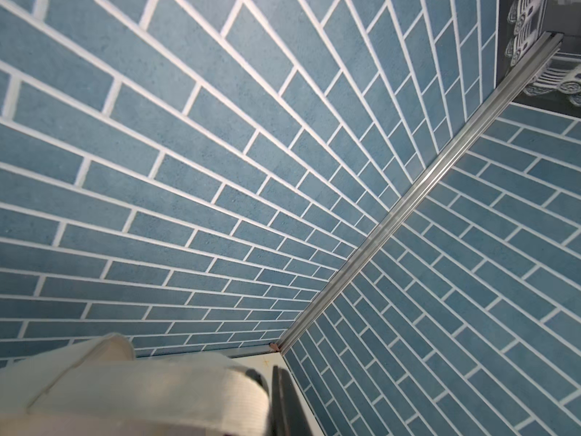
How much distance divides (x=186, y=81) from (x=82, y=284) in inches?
11.34

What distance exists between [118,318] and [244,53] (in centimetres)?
40.9

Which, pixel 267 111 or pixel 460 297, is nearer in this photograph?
pixel 267 111

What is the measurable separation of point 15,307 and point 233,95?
374 mm

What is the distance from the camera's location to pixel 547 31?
0.590m

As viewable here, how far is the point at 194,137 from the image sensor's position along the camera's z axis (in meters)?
0.293

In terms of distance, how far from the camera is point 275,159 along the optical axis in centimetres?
38.1

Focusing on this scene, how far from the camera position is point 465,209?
0.612m

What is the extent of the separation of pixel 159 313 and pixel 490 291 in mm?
667

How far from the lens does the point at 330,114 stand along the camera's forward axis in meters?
0.393

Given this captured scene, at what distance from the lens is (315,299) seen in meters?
0.749

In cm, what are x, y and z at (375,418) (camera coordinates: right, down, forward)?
(20.7, 46.0, 59.4)

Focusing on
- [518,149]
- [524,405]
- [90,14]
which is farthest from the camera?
[518,149]

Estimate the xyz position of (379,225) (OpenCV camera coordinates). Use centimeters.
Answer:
(23.8, 2.4, 69.2)

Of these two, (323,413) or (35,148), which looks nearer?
(35,148)

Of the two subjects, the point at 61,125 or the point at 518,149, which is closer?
the point at 61,125

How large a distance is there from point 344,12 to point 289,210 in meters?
0.273

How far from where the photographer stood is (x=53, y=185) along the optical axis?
0.772 ft

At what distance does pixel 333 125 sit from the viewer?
1.340 ft

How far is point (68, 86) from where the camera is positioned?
208 mm

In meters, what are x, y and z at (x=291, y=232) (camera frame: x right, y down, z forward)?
(-0.002, 0.031, 0.506)

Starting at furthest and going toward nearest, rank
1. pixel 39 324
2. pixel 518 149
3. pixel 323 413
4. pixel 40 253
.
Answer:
pixel 323 413 > pixel 518 149 > pixel 39 324 > pixel 40 253

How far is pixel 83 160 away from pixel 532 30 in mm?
818
